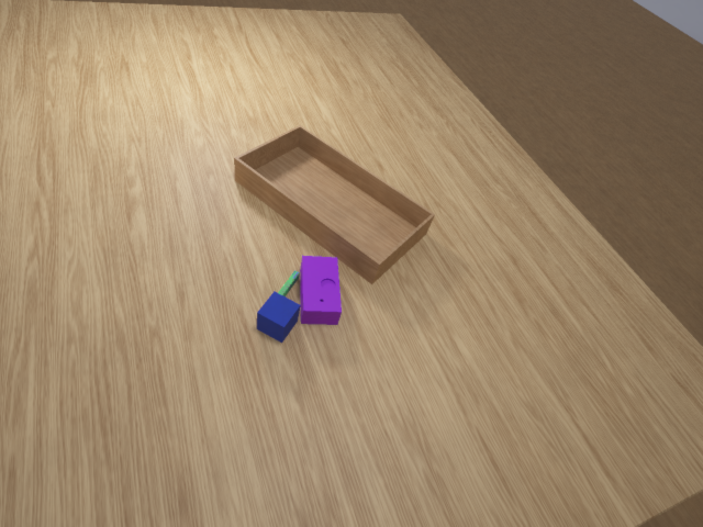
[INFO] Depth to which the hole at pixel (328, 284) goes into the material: 0.3cm
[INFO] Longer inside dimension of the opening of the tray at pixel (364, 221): 29.2cm
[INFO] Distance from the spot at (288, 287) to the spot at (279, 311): 6.4cm
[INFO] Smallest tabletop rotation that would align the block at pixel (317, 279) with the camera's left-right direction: 85 deg
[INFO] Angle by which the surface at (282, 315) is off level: 1 deg
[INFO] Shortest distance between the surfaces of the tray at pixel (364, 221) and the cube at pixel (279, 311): 12.7cm
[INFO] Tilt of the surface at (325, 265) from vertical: 90 deg
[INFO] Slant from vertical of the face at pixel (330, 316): 2 deg
